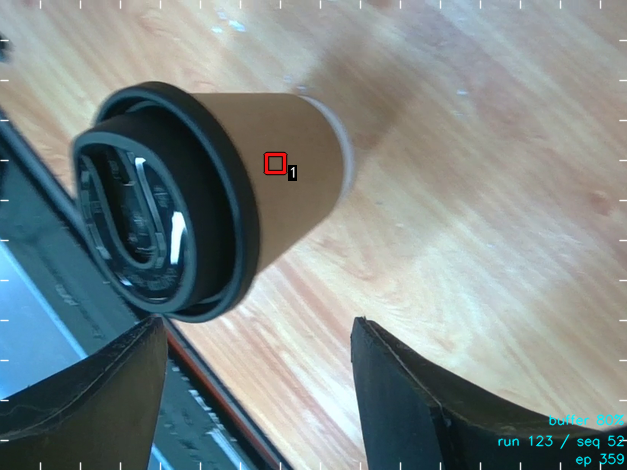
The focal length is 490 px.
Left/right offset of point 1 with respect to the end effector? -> Compared with the fingertips, point 1 sits off to the side by 0.7 cm to the right.
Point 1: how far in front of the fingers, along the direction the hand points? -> Point 1 lies ahead of the gripper tips, along the gripper axis, by 5.9 cm.
